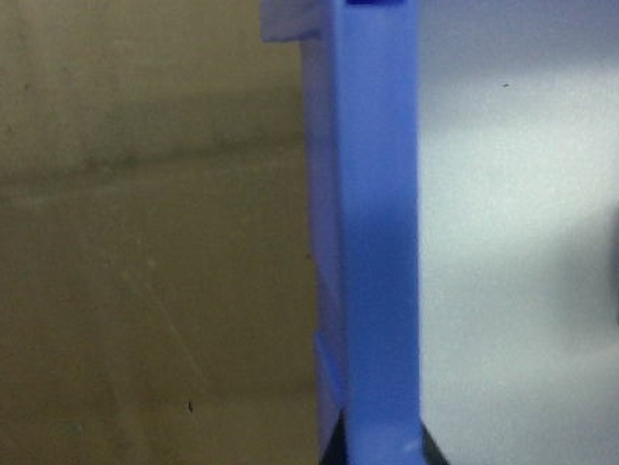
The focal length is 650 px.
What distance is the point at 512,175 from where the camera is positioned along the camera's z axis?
0.233 metres

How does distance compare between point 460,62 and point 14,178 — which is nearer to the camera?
point 460,62

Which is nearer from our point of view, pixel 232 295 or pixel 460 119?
pixel 460 119

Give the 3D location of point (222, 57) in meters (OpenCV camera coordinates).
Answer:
(-0.040, -0.080, 0.297)

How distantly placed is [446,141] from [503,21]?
45 millimetres

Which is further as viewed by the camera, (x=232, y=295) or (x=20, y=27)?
(x=232, y=295)

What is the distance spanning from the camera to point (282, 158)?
31.3 centimetres

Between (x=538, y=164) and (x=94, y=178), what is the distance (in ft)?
0.653

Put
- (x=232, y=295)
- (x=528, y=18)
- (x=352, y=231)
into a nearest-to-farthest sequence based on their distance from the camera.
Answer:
(x=352, y=231) → (x=528, y=18) → (x=232, y=295)

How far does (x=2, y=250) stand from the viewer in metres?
0.313

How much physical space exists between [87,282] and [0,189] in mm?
59

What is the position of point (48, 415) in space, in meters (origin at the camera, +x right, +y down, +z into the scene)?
(-0.134, 0.094, 0.340)

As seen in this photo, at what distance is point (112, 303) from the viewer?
1.069 ft

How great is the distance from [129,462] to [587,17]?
307 millimetres

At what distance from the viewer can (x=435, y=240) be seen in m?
0.236

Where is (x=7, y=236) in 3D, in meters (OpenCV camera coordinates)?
(-0.143, 0.002, 0.311)

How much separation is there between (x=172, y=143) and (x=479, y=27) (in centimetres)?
15.4

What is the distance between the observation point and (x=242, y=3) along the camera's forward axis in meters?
0.290

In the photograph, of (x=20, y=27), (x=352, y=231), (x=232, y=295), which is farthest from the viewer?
(x=232, y=295)

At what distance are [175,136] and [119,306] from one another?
3.56 inches

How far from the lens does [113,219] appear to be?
314 mm

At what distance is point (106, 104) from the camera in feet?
0.976

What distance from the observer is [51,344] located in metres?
0.329
